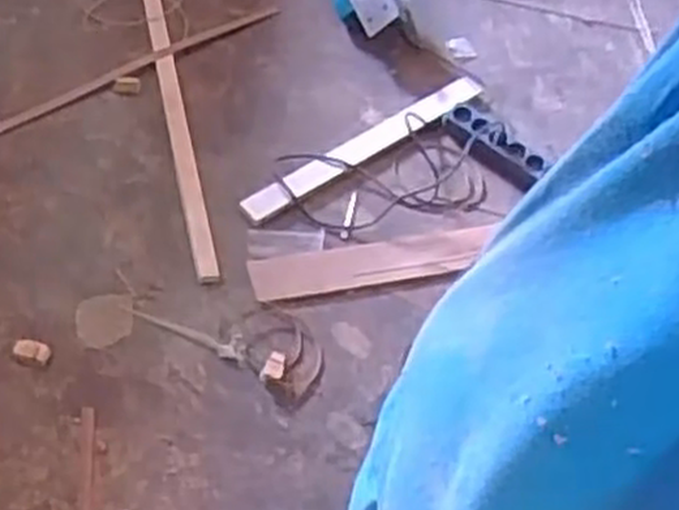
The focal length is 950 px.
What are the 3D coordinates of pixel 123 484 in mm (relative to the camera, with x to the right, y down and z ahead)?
(-318, 338, 1380)

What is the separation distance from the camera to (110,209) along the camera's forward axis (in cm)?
167.7

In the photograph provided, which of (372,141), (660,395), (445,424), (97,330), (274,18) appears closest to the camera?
(660,395)

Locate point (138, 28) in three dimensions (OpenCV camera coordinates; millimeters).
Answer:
(-424, -481, 1973)

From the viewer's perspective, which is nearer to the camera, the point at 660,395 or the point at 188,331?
the point at 660,395

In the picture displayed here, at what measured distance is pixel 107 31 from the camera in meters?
1.949

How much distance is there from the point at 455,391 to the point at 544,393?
7.2cm

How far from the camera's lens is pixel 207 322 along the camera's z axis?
61.66 inches

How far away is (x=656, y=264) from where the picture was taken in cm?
25.6

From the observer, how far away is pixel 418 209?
182.7 centimetres

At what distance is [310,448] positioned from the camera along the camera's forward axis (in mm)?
1469

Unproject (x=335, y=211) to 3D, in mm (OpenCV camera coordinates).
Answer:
(-10, -79, 1768)

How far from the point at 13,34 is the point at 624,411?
186.7 centimetres

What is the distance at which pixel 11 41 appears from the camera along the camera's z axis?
1.893 metres

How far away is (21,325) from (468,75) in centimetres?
109.5

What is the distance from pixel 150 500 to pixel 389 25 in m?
1.114

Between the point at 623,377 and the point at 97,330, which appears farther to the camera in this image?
the point at 97,330

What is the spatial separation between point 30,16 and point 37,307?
2.481ft

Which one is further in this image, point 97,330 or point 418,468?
point 97,330

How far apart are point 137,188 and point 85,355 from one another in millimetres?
362

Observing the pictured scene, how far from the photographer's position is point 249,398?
4.935 feet

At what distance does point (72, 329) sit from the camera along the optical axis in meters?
1.499

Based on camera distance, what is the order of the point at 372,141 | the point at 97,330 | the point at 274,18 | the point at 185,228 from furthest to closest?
the point at 274,18 → the point at 372,141 → the point at 185,228 → the point at 97,330
